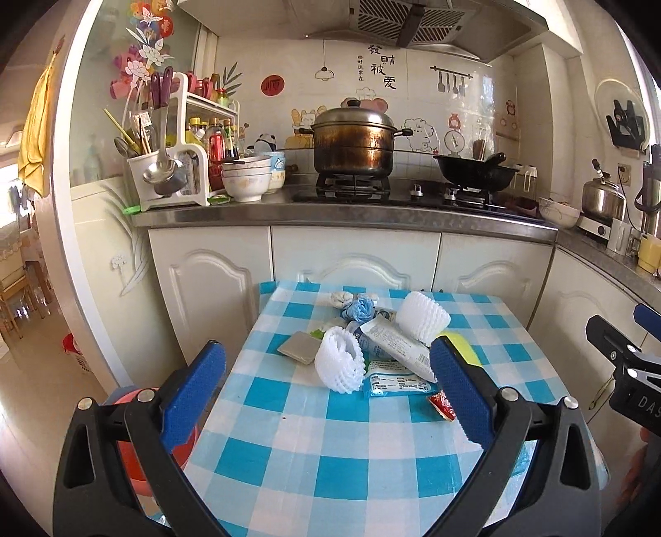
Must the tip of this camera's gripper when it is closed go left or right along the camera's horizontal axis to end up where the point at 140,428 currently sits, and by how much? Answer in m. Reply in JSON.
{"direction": "left", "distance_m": 0.054}

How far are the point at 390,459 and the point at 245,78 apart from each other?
4.341ft

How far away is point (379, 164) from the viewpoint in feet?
2.213

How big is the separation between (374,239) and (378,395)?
14.27 inches

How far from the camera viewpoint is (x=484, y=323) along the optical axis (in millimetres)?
478

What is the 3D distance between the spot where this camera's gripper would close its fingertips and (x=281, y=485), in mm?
211

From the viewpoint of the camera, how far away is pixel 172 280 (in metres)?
0.670

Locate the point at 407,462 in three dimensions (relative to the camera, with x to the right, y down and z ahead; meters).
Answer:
(0.095, 0.224, 0.221)

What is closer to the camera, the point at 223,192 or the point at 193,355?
the point at 223,192

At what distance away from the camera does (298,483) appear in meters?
0.197

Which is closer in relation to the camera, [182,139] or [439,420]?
[439,420]

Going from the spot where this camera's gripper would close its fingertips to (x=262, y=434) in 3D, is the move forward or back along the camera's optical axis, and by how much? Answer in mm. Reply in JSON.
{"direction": "forward", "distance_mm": 124}

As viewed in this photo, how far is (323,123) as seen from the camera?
25.20 inches

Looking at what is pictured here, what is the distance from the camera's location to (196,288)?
0.673m

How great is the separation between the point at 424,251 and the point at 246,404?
0.502 meters

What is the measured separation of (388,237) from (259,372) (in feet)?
1.328

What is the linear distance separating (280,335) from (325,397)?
0.159m

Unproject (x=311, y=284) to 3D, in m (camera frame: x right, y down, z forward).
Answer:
(-0.039, 0.037, 0.631)

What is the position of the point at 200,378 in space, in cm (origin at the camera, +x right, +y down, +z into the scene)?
(-5.0, 4.3, 8.5)

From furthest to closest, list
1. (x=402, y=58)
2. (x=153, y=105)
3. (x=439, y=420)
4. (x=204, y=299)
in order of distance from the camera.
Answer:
(x=402, y=58) > (x=204, y=299) > (x=153, y=105) > (x=439, y=420)

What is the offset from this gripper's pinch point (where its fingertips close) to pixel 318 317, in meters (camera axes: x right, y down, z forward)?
(-0.016, 0.060, 0.371)

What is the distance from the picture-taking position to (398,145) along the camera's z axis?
3.095 feet

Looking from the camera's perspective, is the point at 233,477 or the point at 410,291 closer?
the point at 233,477

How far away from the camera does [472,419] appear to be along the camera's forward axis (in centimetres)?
6.4

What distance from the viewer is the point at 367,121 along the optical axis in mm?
604

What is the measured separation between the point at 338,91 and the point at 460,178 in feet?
2.007

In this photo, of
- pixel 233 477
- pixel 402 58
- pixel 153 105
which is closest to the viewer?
pixel 233 477
